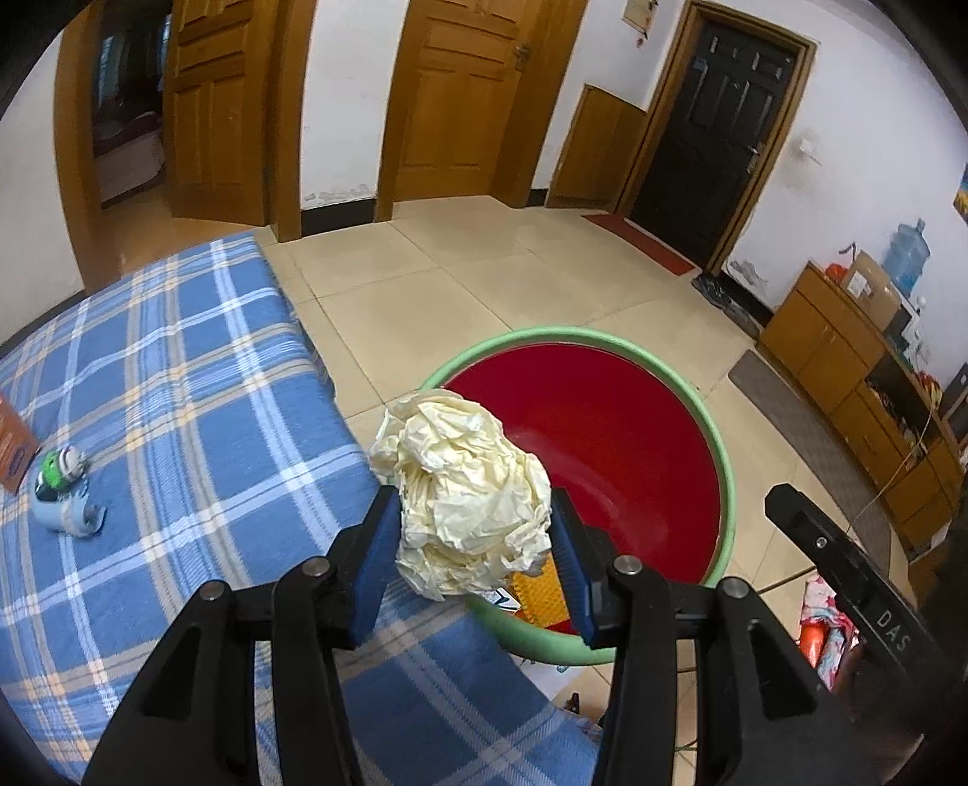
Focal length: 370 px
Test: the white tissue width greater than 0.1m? no
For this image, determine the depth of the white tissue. approx. 0.096m
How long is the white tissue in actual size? approx. 0.065m
